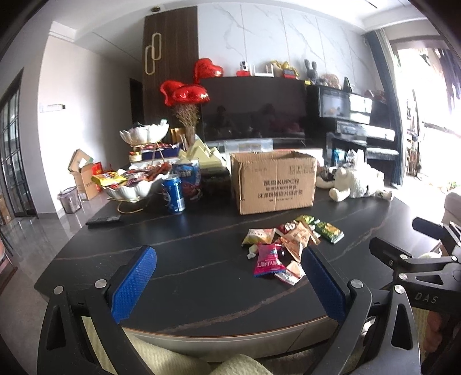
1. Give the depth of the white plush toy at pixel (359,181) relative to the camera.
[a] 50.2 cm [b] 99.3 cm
a
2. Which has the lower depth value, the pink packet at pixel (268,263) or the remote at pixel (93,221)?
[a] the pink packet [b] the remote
a
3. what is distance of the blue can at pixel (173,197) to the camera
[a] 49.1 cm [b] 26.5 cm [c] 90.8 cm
a
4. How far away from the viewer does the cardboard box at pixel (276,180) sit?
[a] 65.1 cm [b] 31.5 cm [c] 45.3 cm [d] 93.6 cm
c
